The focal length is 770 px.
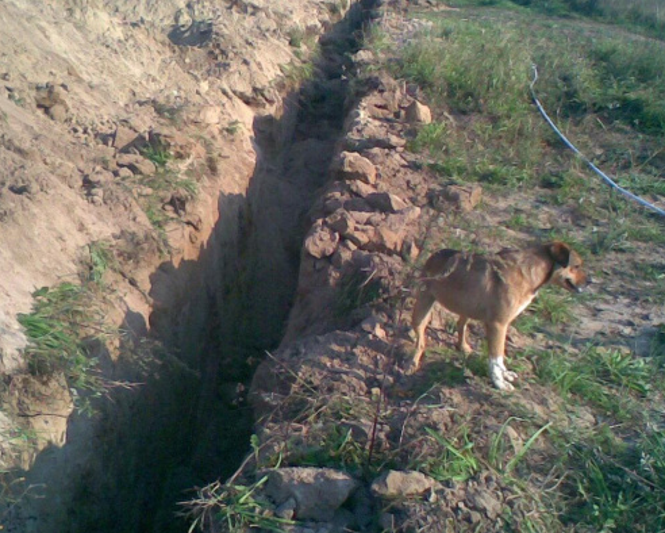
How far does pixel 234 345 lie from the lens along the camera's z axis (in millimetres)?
7518

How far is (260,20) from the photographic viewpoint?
39.6 ft

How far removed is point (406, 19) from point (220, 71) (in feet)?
20.2

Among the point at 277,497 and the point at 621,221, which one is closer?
the point at 277,497

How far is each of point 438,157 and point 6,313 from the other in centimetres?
471

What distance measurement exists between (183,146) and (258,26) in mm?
5214

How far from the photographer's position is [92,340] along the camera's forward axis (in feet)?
16.6

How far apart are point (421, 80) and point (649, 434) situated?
6686mm

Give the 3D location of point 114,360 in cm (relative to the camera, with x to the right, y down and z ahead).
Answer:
(-147, 63, 520)

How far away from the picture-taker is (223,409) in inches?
266

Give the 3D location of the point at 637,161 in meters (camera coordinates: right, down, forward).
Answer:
(3.38, -1.16, 8.54)

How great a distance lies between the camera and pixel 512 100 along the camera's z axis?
9.44 metres

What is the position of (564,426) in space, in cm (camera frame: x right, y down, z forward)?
(128, 88, 424)

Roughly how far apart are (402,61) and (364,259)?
221 inches

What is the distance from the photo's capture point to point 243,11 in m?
12.3

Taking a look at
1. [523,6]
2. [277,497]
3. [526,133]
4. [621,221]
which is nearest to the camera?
[277,497]

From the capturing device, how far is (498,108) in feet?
30.3

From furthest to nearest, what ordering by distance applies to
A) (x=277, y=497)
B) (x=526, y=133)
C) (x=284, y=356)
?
1. (x=526, y=133)
2. (x=284, y=356)
3. (x=277, y=497)

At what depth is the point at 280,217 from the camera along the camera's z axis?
8877 millimetres

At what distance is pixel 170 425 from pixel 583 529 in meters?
3.40

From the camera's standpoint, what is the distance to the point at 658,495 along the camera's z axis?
372 centimetres

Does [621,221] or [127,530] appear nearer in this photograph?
[127,530]

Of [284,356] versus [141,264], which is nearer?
[284,356]
